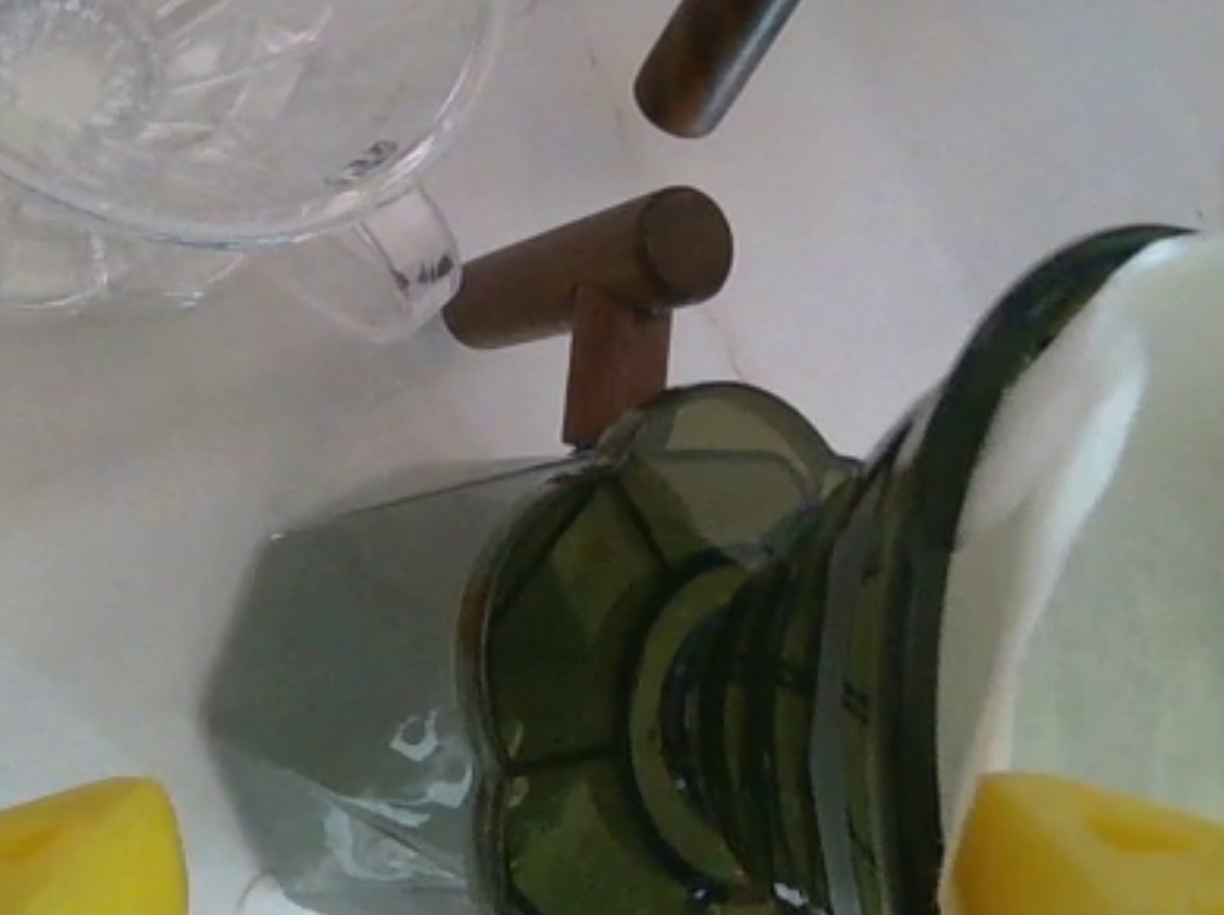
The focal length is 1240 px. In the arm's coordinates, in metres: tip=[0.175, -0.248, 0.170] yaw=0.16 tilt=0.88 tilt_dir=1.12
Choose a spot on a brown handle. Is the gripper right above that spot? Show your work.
Brown handle: pixel (605, 278)
Spot straight below the gripper: (70, 749)
Error right in the picture ≈ 0.060 m
Error up in the picture ≈ 0.075 m
Picture right, in the arm's axes = (cos(yaw), sin(yaw)) = (cos(0.16), sin(0.16)) = (0.987, 0.159)
Picture up, in the arm's axes = (-sin(yaw), cos(yaw)) = (-0.159, 0.987)
Move = error right * picture right + error up * picture up = 0.060 * (0.987, 0.159) + 0.075 * (-0.159, 0.987) = (0.047, 0.084) m
Target = tip + move = (0.175, -0.248) + (0.047, 0.084) = (0.222, -0.164) m
Length of the move = sqrt(0.047^2 + 0.084^2) = 0.096 m
Lined up (within 0.02 m)? 0.096 >= 0.02, so no
